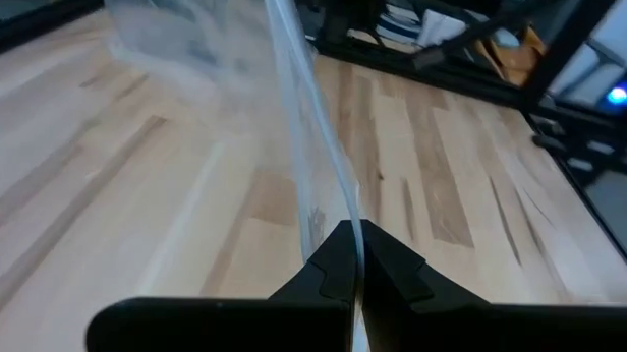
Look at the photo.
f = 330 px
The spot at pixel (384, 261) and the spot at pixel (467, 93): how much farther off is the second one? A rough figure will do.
About 508 millimetres
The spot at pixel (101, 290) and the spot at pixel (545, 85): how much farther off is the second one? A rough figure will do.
About 344 millimetres
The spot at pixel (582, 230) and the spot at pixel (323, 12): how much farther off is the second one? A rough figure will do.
About 169 millimetres
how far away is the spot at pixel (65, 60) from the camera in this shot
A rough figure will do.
About 390 millimetres
